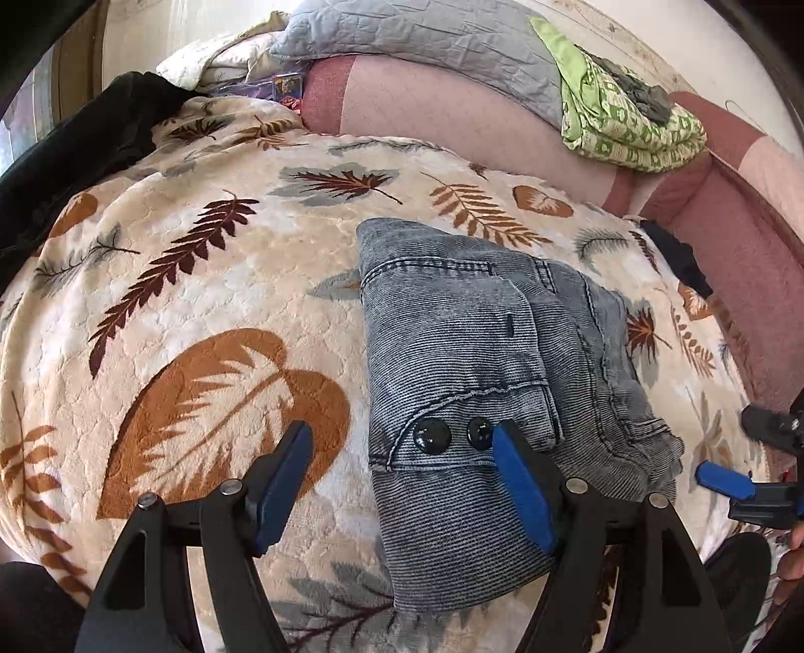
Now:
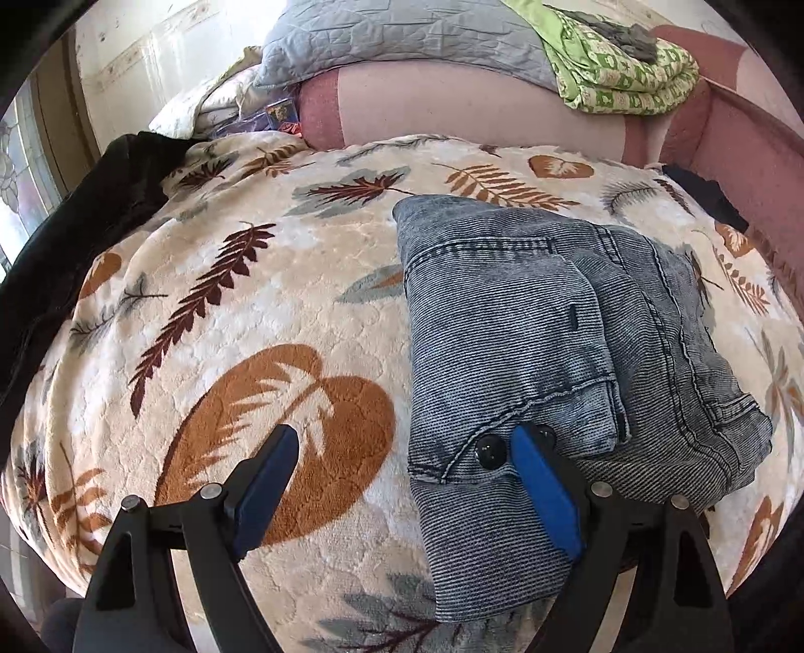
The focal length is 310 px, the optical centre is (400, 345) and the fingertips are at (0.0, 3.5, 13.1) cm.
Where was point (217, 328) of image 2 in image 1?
[186, 298]
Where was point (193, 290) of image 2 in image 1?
[167, 252]
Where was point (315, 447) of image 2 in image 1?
[273, 435]
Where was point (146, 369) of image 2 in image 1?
[109, 328]
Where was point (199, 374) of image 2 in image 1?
[163, 343]
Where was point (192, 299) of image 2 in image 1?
[164, 262]
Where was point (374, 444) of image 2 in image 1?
[329, 440]
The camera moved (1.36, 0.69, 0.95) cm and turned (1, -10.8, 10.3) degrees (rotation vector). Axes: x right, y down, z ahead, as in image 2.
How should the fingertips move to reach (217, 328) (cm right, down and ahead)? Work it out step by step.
Same point in image 1: (186, 298)
Lens distortion: too large to triangulate
Estimated depth ≈ 19.4 cm
Right of the camera ≈ -13.2 cm
Down from the camera ≈ -1.2 cm
Offset = (right, down, depth) - fingertips = (-13.2, -1.2, 19.4) - (0.0, 3.5, 13.1) = (-13.2, -4.7, 6.3) cm
Between the fingers? no
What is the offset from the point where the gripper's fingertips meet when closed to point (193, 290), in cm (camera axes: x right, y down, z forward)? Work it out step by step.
Same point in image 1: (167, 252)
Lens distortion: too large to triangulate
Estimated depth ≈ 22.4 cm
Right of the camera ≈ -18.2 cm
Down from the camera ≈ -4.8 cm
Offset = (right, down, depth) - fingertips = (-18.2, -4.8, 22.4) - (0.0, 3.5, 13.1) = (-18.2, -8.3, 9.3) cm
Between the fingers? no
